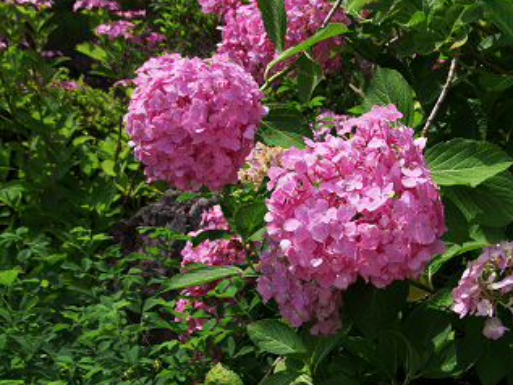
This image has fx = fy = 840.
**how wide the branch seen at (x=440, y=96) is?**
Around 0.6 centimetres.

**So how far away from us is the branch seen at (x=440, y=96) in this picture?**
Around 87.4 centimetres.

